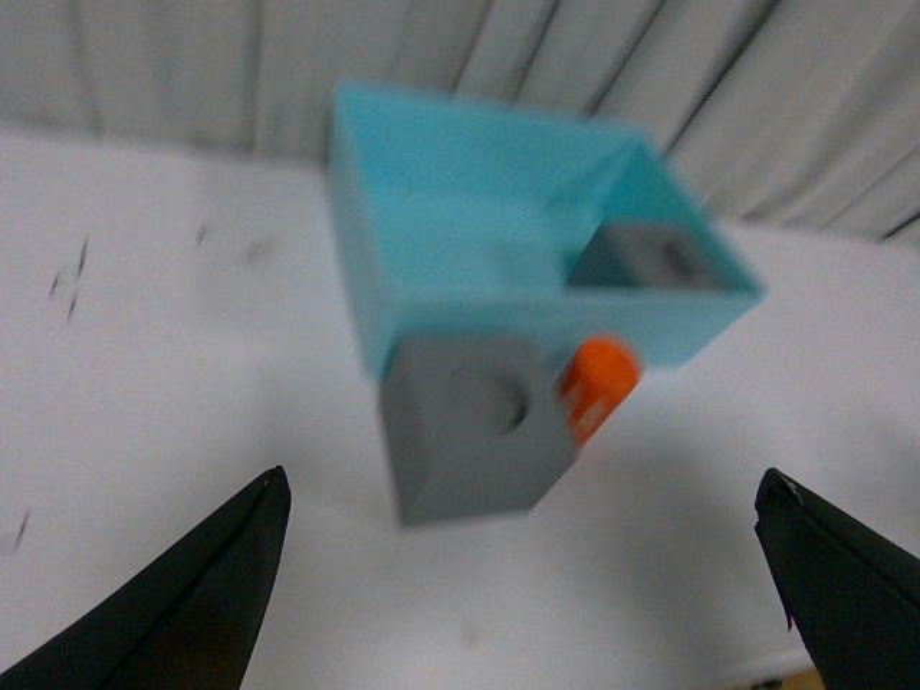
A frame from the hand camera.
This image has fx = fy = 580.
Q: The orange cylinder — left of the gripper or not? Yes or no?
A: no
Q: depth from camera for the gray cube seen at <480, 444>
In centimetres, please.
A: 31.6 cm
Q: How far away along the pointing direction is the orange cylinder from the gripper fingertips in centimetres?
A: 23.4 cm
